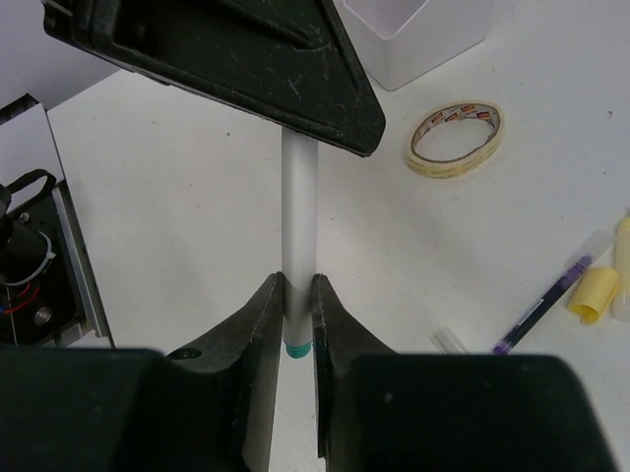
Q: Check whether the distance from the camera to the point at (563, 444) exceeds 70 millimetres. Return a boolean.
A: False
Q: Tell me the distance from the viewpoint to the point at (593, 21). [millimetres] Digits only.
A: 437
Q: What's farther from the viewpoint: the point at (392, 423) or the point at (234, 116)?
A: point at (234, 116)
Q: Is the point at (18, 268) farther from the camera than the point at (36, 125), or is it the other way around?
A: point at (36, 125)
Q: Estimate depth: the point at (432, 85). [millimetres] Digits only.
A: 441
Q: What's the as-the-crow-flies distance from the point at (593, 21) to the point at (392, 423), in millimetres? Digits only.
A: 577
